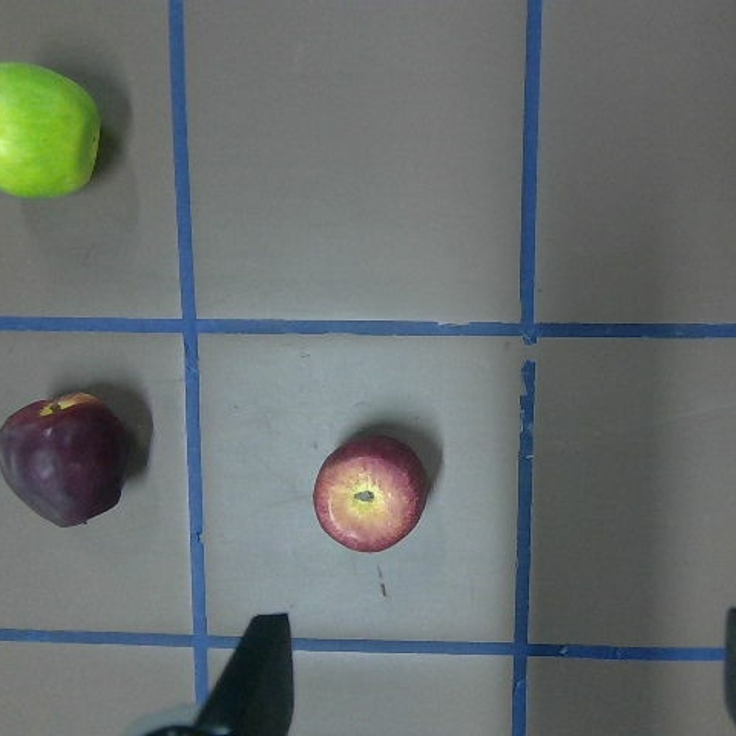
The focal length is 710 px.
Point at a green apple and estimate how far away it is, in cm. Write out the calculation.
Position in the image: (31, 121)
Endpoints: (22, 195), (37, 67)
Size in the image = sqrt((37 - 22)^2 + (195 - 67)^2) = 129 px
True size ≈ 7.9 cm
Distance from the camera = focal length * true size / size in the image = 710 * 7.9 / 129 = 43.5 cm
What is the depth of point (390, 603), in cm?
53.0
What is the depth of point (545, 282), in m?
0.494
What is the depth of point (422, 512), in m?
0.520
